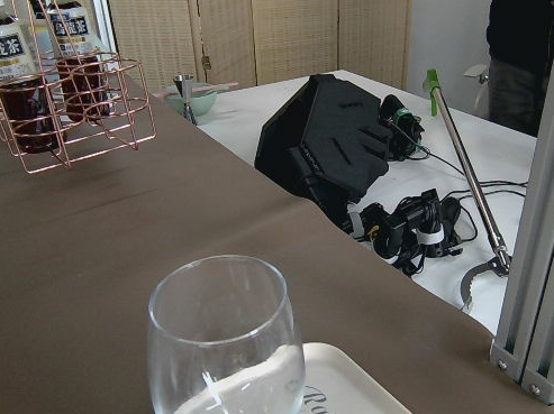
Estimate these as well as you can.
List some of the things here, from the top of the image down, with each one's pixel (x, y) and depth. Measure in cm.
- metal jigger: [183, 83], 120.6 cm
- light green bowl: [201, 103], 127.7 cm
- black cable bundle: [407, 130], 105.4 cm
- black plastic device: [328, 144], 81.2 cm
- green metal reacher grabber: [500, 264], 74.2 cm

